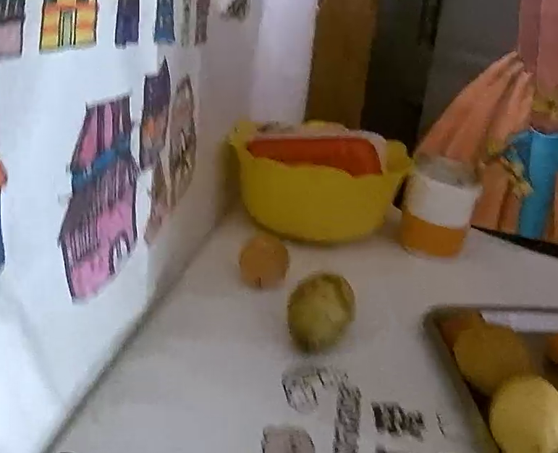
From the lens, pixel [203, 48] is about 18.0 inches away.
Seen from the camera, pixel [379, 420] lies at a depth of 13.5 inches.
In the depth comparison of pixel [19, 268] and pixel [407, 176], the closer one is pixel [19, 268].
